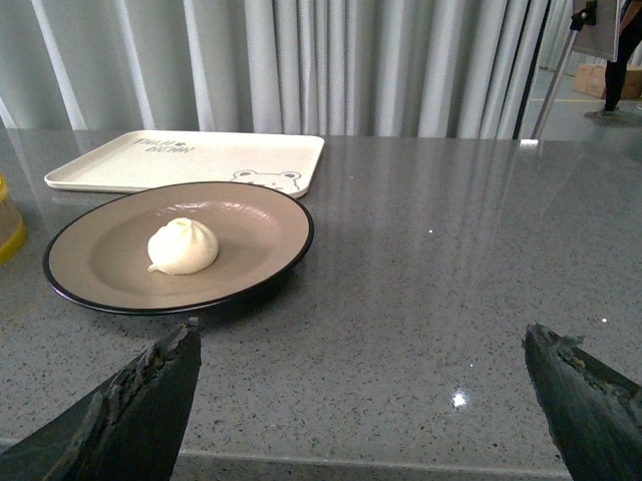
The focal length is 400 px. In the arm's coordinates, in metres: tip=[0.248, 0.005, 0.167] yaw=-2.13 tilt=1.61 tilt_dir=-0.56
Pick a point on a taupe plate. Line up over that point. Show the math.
Taupe plate: at (96, 261)
Where the gripper would land: below the image
Error right in the image ≈ -0.203 m
Error up in the image ≈ 0.213 m
Image right, in the arm's axes = (cos(yaw), sin(yaw)) = (cos(-2.13), sin(-2.13)) = (-0.531, -0.848)
Image up, in the arm's axes = (-sin(yaw), cos(yaw)) = (0.848, -0.531)
Move = error right × image right + error up × image up = -0.203 × (-0.531, -0.848) + 0.213 × (0.848, -0.531) = (0.288, 0.059) m
Target = tip + move = (0.248, 0.005) + (0.288, 0.059) = (0.536, 0.064) m
Length of the move = √(0.288² + 0.059²) = 0.294 m
Lined up already (within 0.02 m)? 0.294 ≥ 0.02, so no
